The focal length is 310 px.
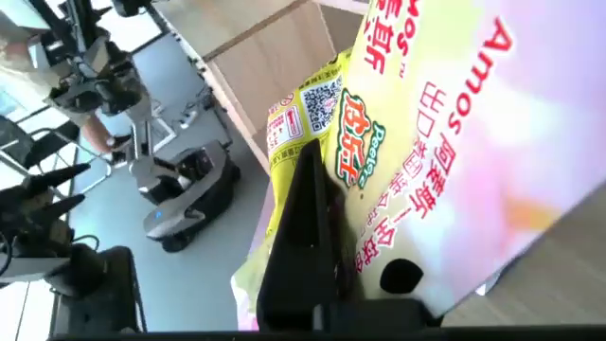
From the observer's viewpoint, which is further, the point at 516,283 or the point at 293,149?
the point at 516,283

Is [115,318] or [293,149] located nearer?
[293,149]

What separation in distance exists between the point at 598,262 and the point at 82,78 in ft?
5.33

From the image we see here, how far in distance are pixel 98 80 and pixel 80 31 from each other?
0.19 meters

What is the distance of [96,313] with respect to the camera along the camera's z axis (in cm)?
57.4

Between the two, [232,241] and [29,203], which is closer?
[29,203]

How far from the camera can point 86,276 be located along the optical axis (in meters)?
0.60

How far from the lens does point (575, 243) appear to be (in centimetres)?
42.2

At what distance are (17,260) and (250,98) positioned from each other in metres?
0.59

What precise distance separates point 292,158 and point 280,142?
0.034 ft

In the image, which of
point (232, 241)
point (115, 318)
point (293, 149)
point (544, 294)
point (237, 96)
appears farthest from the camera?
point (232, 241)

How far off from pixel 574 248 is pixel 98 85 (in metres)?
1.56

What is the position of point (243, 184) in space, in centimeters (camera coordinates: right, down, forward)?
(-33.8, 8.5, 183.0)

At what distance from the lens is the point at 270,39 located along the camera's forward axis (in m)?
0.78

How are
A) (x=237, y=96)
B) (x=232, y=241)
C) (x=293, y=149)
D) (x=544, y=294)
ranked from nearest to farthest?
(x=293, y=149), (x=544, y=294), (x=237, y=96), (x=232, y=241)

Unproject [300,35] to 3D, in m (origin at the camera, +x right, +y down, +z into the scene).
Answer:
(-0.001, -0.356, 0.813)

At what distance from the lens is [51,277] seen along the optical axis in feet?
1.84

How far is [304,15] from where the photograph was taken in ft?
2.58

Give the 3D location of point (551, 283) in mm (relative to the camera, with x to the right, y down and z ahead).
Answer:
(333, 151, 404)

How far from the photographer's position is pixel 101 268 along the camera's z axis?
2.065ft

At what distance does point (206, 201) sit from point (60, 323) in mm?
1330

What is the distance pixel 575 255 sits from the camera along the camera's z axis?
16.30 inches

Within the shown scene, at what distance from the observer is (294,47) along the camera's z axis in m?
0.82
